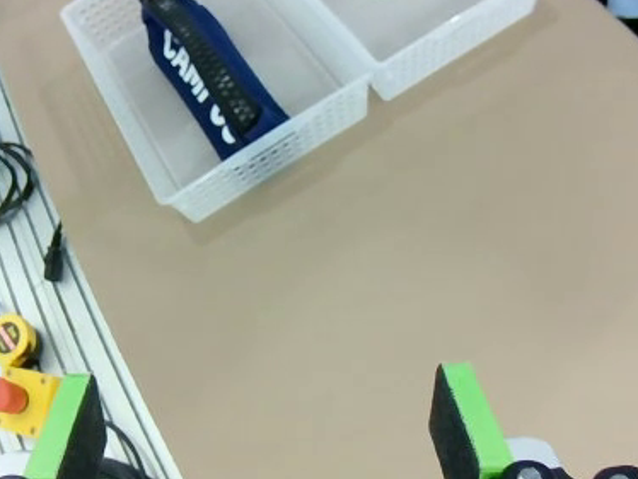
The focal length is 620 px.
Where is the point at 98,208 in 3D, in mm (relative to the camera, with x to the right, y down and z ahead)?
(-219, -29, 589)

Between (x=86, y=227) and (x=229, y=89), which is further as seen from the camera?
(x=86, y=227)

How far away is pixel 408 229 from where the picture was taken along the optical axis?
53.1cm

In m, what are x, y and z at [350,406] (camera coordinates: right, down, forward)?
(0.027, 0.134, 0.486)

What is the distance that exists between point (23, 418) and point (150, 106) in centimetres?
36.4

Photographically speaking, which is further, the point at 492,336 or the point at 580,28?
the point at 580,28

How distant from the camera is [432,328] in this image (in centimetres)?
49.8

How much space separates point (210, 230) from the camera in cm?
56.1

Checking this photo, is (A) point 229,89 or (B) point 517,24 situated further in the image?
(B) point 517,24

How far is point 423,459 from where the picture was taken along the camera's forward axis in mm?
462

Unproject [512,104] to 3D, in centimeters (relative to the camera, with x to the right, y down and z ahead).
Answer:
(18.4, -12.4, 55.7)

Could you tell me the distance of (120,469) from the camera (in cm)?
61.4

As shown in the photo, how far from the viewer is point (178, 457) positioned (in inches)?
19.32

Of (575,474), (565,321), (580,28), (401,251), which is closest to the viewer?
(575,474)

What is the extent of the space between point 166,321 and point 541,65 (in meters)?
0.430

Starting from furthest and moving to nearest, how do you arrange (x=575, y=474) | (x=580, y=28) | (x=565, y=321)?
(x=580, y=28), (x=565, y=321), (x=575, y=474)

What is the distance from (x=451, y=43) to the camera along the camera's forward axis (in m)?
0.545

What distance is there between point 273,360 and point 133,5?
16.54 inches

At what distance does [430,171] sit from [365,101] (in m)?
0.085

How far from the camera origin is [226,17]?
0.649 metres

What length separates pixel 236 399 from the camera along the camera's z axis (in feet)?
1.645

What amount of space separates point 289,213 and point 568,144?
0.265 metres

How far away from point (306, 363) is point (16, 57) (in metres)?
0.529
